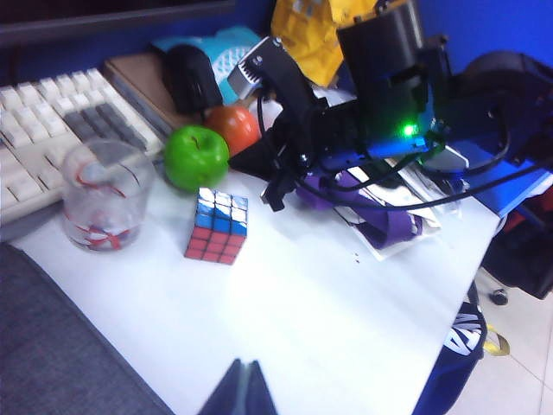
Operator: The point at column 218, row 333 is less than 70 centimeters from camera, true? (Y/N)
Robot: Y.
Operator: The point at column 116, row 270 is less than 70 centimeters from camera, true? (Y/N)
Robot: Y.
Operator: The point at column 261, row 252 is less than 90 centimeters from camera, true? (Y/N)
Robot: Y.
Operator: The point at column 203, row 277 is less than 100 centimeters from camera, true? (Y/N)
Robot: Y.
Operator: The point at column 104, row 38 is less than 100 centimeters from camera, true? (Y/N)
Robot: Y.
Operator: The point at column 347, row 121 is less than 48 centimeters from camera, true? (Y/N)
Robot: Y.
